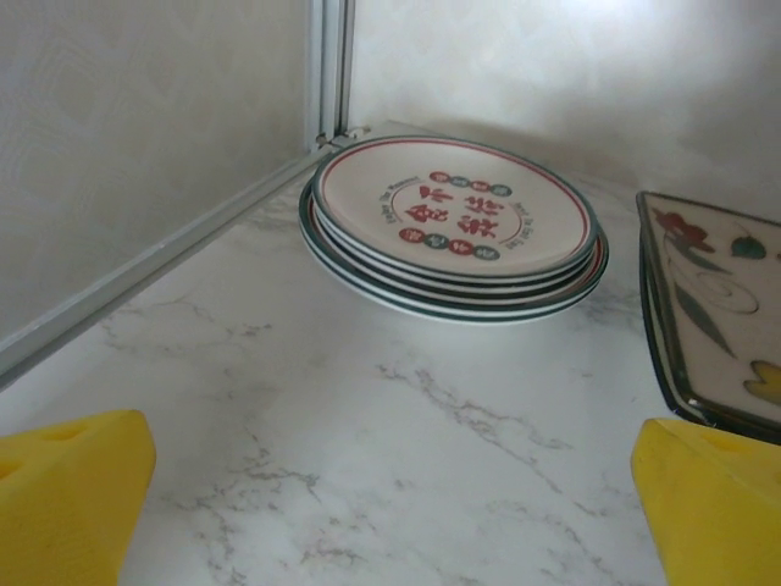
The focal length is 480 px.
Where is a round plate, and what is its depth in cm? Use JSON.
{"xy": [465, 210], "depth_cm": 31.6}
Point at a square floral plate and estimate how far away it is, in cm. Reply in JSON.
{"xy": [709, 259], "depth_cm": 29.1}
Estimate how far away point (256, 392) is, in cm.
22.3
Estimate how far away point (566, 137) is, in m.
0.454
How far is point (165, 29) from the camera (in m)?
0.308
